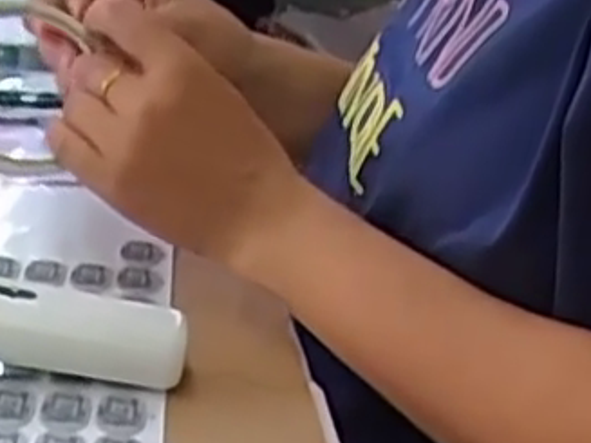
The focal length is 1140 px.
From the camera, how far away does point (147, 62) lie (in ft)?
1.708

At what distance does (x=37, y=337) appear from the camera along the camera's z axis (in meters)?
0.478

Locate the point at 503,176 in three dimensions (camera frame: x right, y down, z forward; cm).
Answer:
(8.6, -1.8, 47.6)

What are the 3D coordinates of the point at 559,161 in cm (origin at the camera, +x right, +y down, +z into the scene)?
(10.3, -2.3, 44.6)

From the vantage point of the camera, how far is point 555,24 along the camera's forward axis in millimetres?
471

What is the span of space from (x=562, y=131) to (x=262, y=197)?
0.457 feet

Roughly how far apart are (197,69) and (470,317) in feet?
0.533

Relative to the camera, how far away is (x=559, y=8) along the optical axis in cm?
47.3

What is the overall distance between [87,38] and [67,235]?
128 mm

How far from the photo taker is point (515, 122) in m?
0.475

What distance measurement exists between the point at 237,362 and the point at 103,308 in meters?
0.071

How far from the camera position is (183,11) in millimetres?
625

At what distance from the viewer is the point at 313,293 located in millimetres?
505

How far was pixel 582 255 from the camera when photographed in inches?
18.00

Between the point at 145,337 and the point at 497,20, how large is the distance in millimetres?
208

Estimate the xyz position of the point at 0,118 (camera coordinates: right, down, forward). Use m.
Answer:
(-0.191, -0.066, 0.739)

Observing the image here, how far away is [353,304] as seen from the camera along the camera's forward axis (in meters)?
0.491
